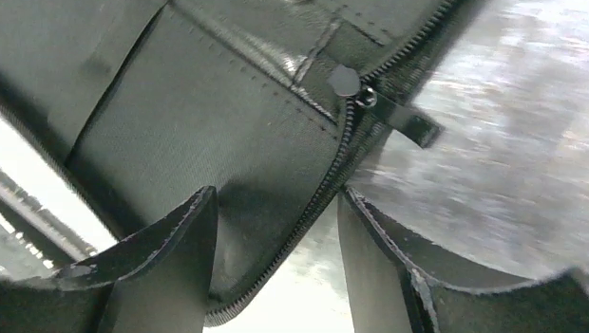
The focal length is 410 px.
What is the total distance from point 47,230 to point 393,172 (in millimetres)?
222

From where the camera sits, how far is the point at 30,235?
26.4cm

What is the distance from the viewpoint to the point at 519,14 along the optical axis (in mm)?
117

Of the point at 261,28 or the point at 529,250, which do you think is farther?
the point at 261,28

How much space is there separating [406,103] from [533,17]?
0.141 feet

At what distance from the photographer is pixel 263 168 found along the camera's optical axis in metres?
0.16

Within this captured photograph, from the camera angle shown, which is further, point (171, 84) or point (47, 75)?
point (47, 75)

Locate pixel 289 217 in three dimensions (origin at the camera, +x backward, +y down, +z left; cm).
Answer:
(-15.7, 1.9, 0.2)

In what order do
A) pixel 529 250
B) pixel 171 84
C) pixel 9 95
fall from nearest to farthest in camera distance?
pixel 529 250
pixel 171 84
pixel 9 95

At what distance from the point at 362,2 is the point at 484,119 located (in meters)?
0.05

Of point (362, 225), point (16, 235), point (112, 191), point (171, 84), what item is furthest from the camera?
point (16, 235)

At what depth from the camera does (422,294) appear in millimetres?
63

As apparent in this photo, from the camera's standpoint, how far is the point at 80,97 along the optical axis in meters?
0.20

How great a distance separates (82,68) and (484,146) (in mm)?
180

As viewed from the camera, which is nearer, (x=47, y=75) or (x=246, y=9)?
(x=246, y=9)

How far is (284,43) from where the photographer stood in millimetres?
149

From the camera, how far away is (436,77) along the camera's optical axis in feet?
0.43

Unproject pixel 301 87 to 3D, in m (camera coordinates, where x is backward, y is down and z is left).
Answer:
(-0.148, -0.029, -0.003)

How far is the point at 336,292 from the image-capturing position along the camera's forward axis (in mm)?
164

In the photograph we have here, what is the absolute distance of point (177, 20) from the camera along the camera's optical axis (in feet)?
0.55

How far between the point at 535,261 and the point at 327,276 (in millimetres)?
72

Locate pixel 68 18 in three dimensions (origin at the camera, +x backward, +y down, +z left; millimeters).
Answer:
(-194, -73, 111)

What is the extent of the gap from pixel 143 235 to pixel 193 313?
0.03 m
